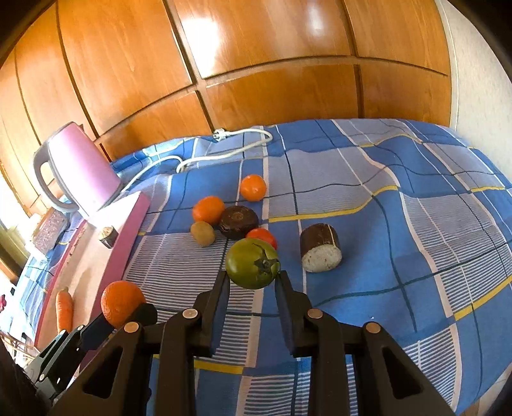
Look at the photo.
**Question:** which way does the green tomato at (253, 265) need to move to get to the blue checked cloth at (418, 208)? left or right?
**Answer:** right

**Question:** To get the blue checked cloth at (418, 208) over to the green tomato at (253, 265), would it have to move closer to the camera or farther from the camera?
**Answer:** closer

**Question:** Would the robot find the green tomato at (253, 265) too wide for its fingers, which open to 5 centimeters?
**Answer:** No

